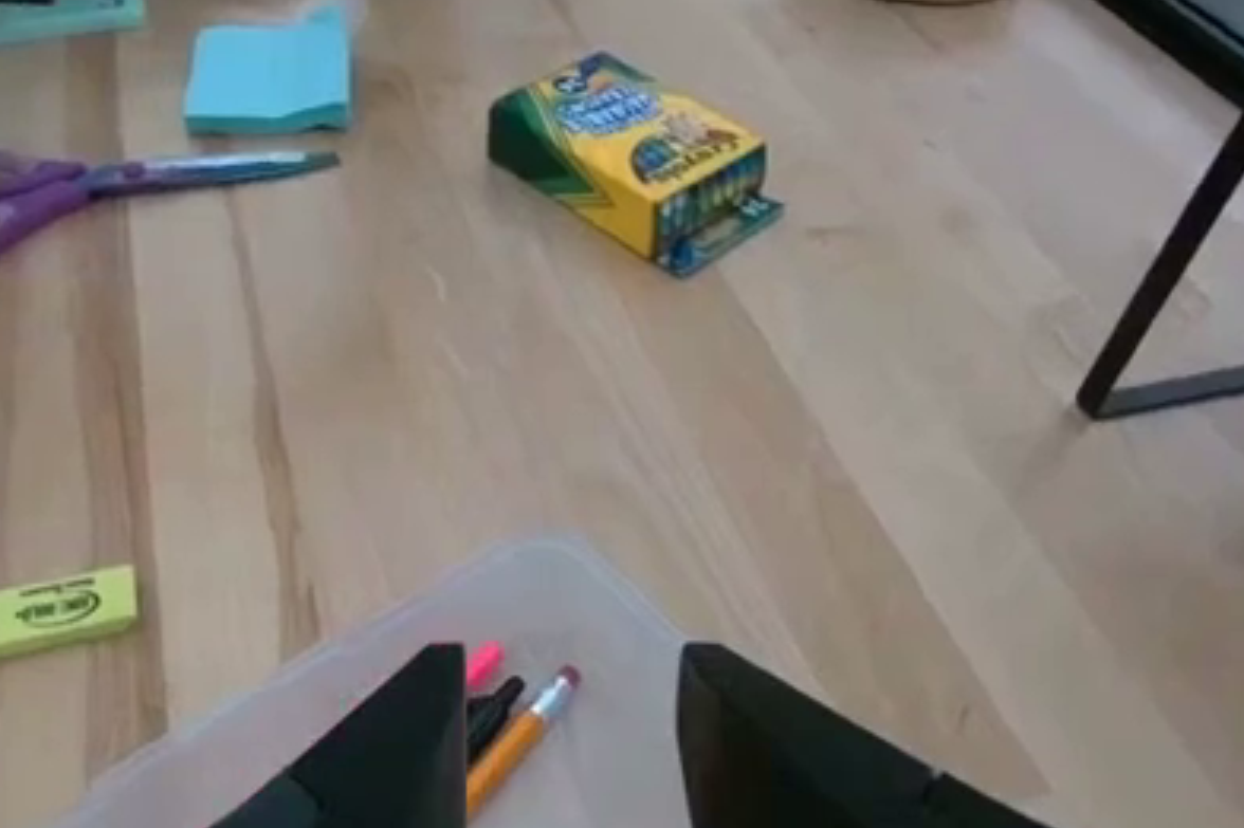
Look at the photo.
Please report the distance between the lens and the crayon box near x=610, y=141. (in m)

Approximately 0.424 metres.

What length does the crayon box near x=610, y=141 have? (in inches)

Approximately 4.7 inches.

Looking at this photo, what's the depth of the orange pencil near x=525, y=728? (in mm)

Approximately 286 millimetres.

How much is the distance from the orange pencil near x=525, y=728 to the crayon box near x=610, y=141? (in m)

Approximately 0.257 metres.

